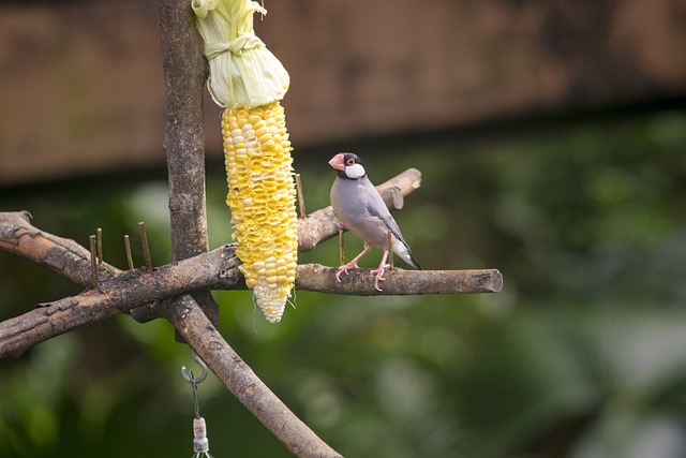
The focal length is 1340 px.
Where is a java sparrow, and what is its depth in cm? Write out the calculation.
Position in the image: (364, 215)
Edge pixels: (337, 154), (381, 290)
Size in pixels = √((381 − 337)² + (290 − 154)²) = 143 px
Actual size ≈ 11.8 cm
Distance from the camera = focal length × actual size ÷ size in pixels = 1340 × 11.8 ÷ 143 = 110.6 cm
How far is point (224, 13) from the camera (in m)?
1.042
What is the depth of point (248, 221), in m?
1.079
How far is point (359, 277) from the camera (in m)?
1.077
